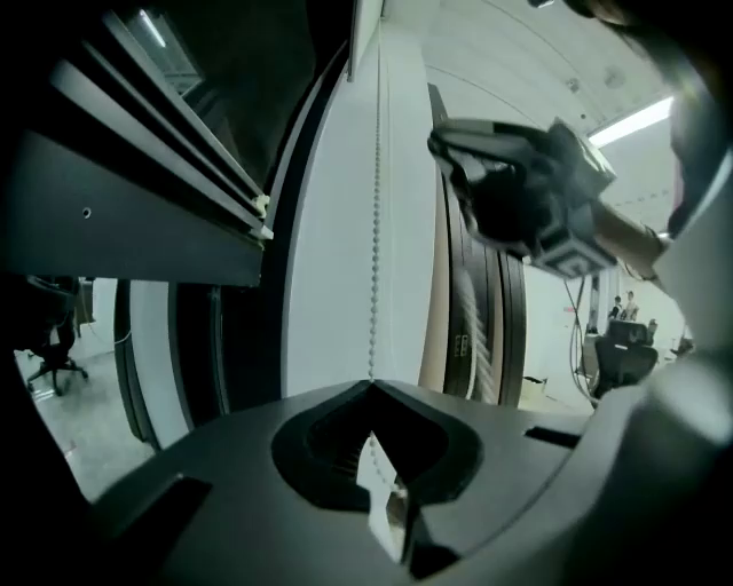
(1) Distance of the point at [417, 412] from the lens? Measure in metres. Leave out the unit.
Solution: 0.063
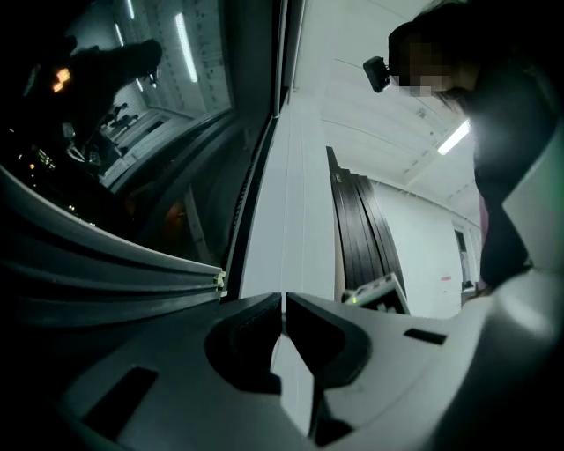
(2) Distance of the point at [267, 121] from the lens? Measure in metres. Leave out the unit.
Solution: 0.510
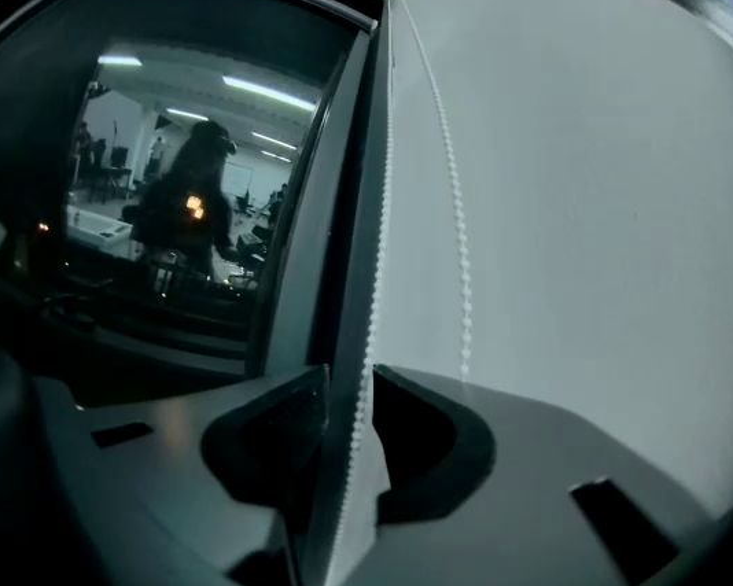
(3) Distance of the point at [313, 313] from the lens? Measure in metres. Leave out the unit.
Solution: 0.153
